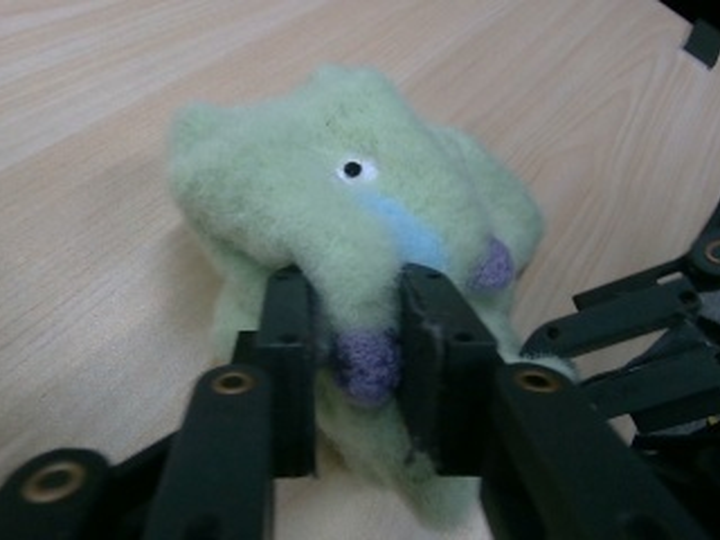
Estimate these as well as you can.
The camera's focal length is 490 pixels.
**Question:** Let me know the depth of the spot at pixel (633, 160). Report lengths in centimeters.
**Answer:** Roughly 23.5 cm from the viewpoint.

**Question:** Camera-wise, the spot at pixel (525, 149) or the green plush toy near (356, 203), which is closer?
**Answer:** The green plush toy near (356, 203) is closer to the camera.

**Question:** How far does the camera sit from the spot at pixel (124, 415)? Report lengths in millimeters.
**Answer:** The camera is 111 mm from the spot at pixel (124, 415).

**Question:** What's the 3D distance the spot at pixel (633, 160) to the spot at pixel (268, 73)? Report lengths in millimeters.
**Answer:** That's roughly 169 mm.

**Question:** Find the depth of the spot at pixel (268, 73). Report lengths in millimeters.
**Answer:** The camera is 181 mm from the spot at pixel (268, 73).

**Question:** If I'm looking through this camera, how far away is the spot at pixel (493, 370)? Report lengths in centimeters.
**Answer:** The spot at pixel (493, 370) sits about 7.1 cm away.

